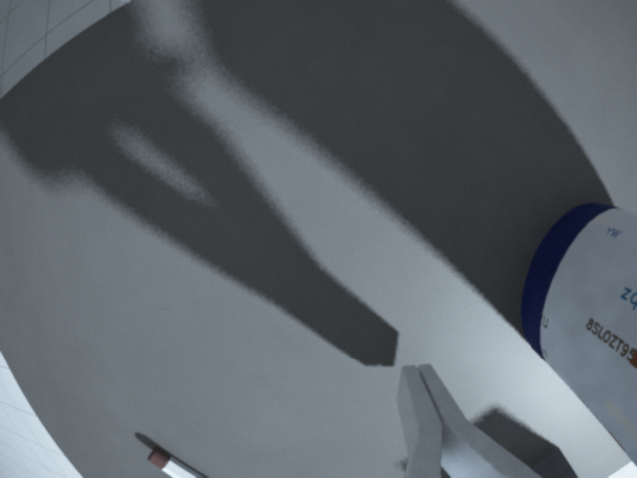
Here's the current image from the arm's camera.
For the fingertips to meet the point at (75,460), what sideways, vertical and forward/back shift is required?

left: 227 mm, down: 136 mm, forward: 23 mm

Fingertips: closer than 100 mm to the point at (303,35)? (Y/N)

N

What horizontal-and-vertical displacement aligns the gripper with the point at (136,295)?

left: 103 mm, up: 24 mm

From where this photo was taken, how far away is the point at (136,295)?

105 mm

